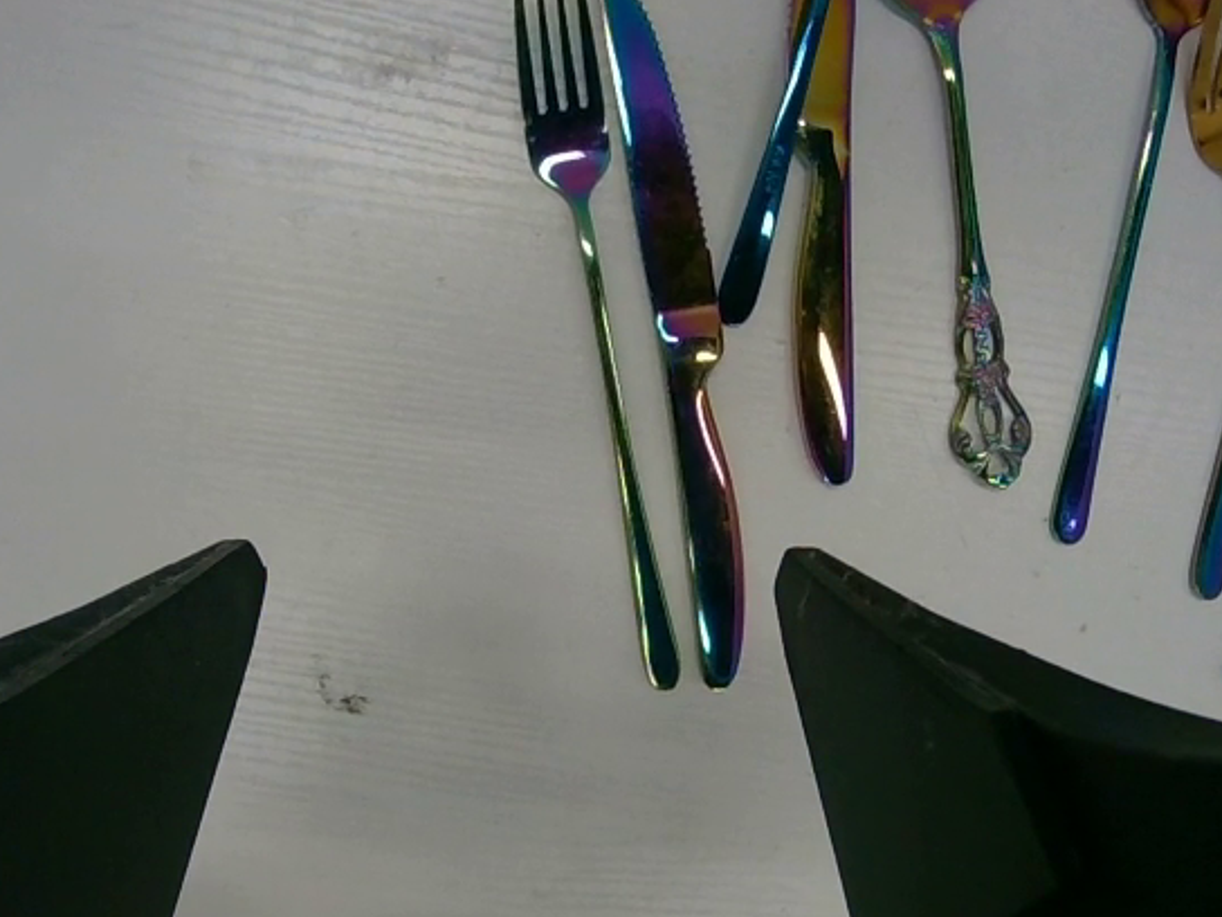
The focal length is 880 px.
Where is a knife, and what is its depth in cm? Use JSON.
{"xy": [661, 178], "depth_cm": 25.2}
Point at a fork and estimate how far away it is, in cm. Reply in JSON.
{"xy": [567, 133], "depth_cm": 25.0}
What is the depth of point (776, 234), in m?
0.26
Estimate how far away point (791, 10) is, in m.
0.25
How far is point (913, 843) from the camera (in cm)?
9.5
